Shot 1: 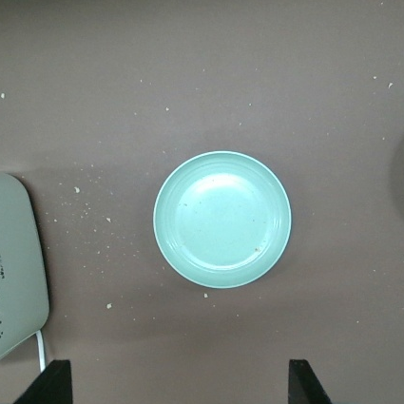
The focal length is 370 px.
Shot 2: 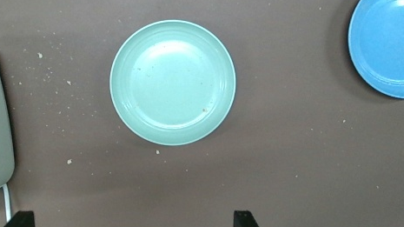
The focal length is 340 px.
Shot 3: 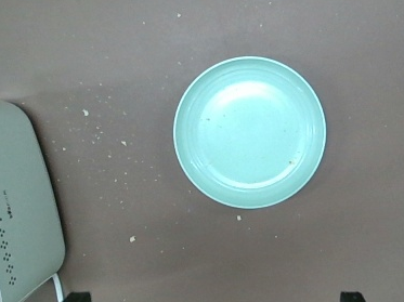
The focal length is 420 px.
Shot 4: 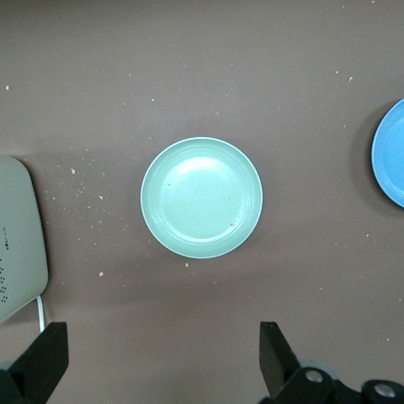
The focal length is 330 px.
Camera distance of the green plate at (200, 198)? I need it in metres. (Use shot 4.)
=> 0.543 meters
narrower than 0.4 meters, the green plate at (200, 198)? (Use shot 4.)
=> Yes
